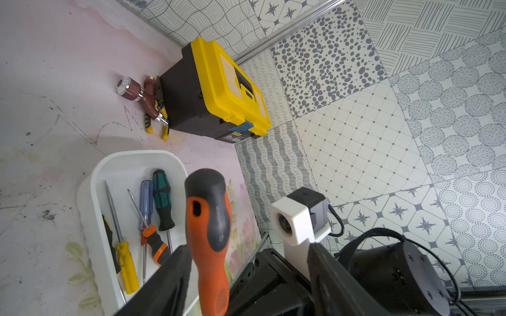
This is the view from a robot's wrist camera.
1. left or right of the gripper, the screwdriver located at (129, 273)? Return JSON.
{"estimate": "left"}
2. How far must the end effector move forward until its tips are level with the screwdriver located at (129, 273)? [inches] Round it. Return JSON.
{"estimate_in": 4}
